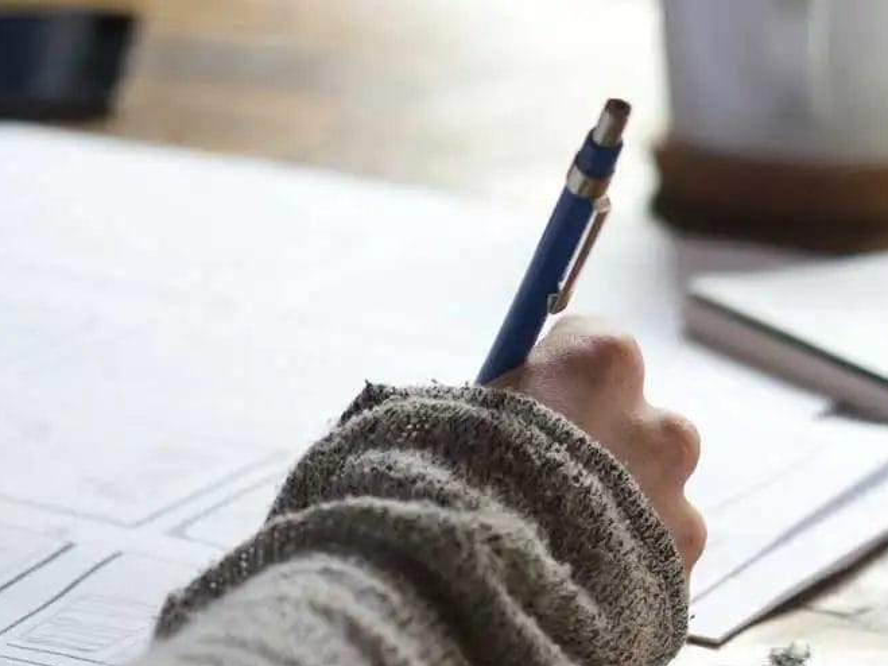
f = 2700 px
Between the wooden coaster at column 801, row 200 and the blue pencil, the greater distance from the camera belongs to the wooden coaster.
